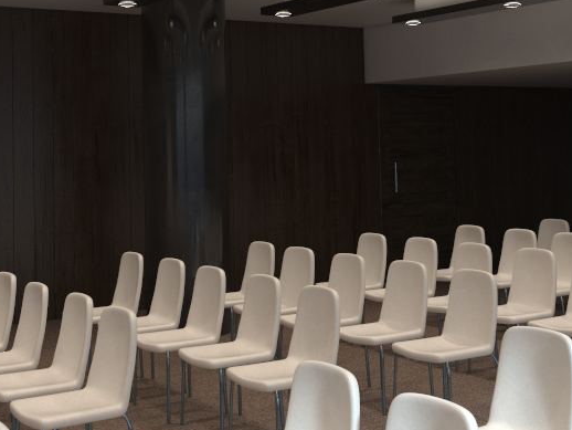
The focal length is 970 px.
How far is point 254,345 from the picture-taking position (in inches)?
239

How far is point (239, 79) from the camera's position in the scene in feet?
35.9

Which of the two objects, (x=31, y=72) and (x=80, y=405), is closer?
(x=80, y=405)

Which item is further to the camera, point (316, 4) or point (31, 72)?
point (31, 72)

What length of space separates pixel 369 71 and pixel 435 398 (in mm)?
9121

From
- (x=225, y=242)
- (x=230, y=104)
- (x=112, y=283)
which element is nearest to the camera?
(x=225, y=242)

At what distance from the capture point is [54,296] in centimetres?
982

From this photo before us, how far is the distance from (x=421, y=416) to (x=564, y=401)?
1189 mm

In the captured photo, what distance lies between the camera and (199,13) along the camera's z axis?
8619mm

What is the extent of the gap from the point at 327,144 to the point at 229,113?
143 centimetres

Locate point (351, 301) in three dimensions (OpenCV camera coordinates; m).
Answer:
(0.47, 0.61, 7.17)

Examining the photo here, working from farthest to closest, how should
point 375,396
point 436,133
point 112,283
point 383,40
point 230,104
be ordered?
point 436,133 → point 383,40 → point 230,104 → point 112,283 → point 375,396

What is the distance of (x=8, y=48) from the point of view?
9.39 m

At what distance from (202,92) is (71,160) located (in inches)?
76.6

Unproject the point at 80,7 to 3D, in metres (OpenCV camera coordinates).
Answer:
(-2.08, -2.09, 9.54)

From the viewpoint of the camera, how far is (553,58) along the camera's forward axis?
962cm

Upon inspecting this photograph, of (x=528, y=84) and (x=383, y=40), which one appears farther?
(x=528, y=84)

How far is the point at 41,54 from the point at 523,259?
16.8 feet

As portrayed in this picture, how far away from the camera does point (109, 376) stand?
4.93 m

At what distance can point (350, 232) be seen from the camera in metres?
12.0

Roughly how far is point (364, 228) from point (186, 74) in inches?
164

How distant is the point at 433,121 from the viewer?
41.7ft

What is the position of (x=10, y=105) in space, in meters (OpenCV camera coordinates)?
(-2.75, -1.08, 9.44)
